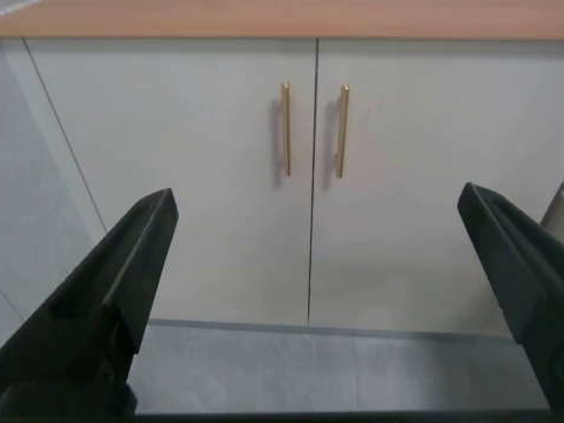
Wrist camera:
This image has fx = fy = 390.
What's the distance from my viewpoint to the surface at [76, 62]?
1) 25.9 centimeters 2) 55.3 centimeters
2
Could you check if the surface at [93, 115] is closer to the camera than 24 centimeters?
1) Yes 2) No
2
How far is the surface at [93, 115] located from the surface at [247, 24]?
1) 79.5 centimeters 2) 29.0 centimeters 3) 48.0 centimeters
2
Looking at this photo, would you say the surface at [346, 350] is nearer to the camera than the surface at [349, 29]?
1) No 2) Yes
1
